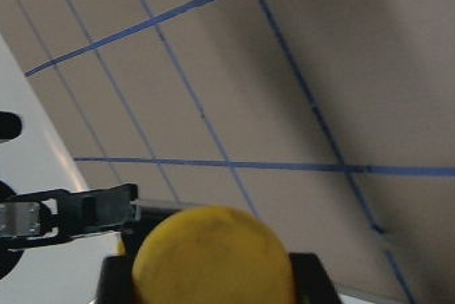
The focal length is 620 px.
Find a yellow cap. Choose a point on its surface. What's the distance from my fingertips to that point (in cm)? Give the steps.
Where the fingertips would meet: at (210, 292), depth ≈ 16.0 cm
Yellow cap: at (214, 293), depth ≈ 13.6 cm
Forward = object depth - fingertip depth = 13.6 - 16.0 = -2.4 cm
Right of the fingertips ≈ -0.1 cm
Down from the fingertips ≈ -0.8 cm
Straight-line distance = sqrt(forward^2 + right^2 + down^2) = sqrt((-2.4)^2 + (-0.1)^2 + (-0.8)^2) = 2.5 cm
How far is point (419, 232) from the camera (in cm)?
66.0
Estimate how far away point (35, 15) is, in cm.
123.6
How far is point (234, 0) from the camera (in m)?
0.710
